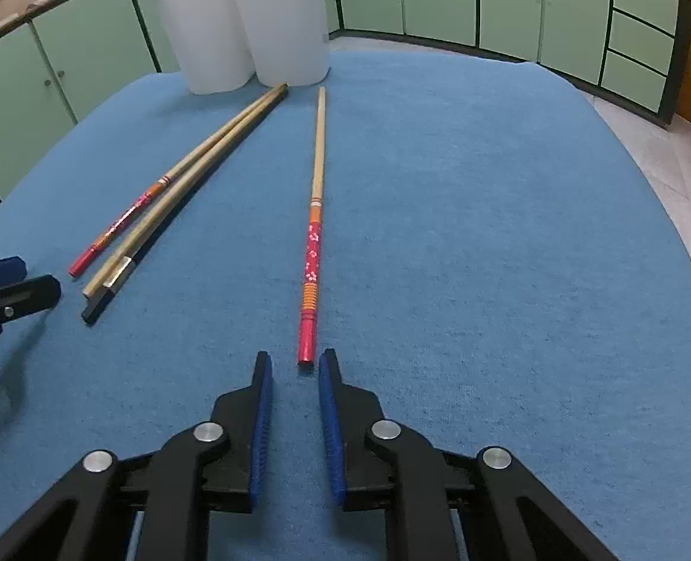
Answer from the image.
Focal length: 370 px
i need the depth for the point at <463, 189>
about 18.4 cm
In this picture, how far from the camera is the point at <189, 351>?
about 13.4 cm
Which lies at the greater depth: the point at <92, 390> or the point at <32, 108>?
the point at <32, 108>
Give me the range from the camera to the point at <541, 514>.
about 5.0 cm
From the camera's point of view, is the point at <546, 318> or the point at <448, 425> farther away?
the point at <546, 318>
